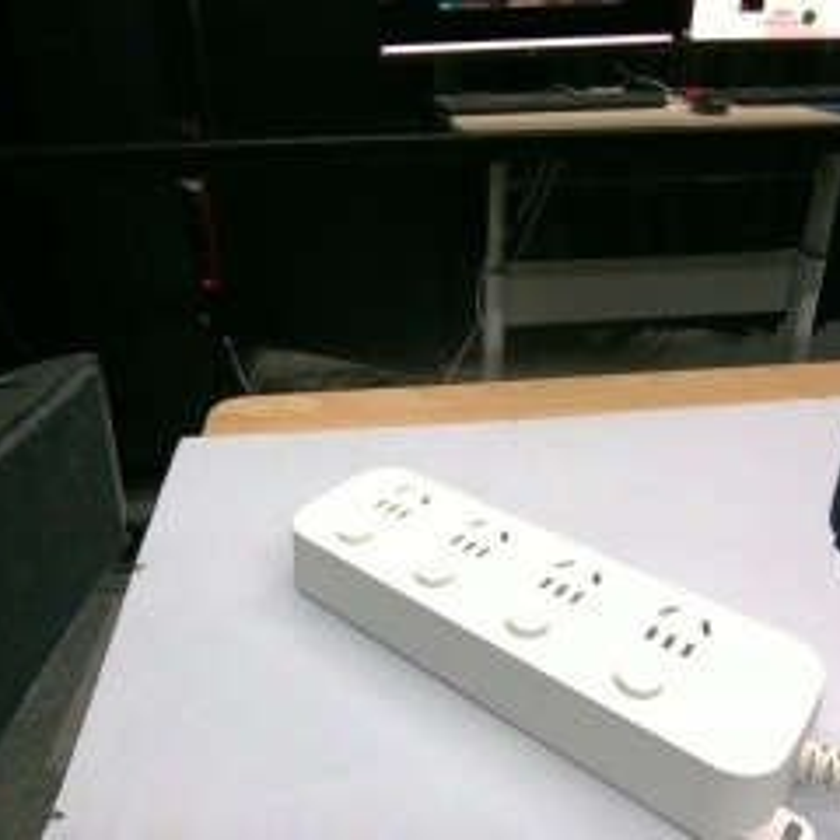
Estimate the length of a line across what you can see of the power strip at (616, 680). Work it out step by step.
Actual span ≈ 18.8 cm
Edges: (295, 542), (793, 757)
Span in pixels = √((793 − 295)² + (757 − 542)²) = 542 px
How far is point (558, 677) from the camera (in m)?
0.237
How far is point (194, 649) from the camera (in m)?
0.293
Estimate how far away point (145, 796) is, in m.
0.235
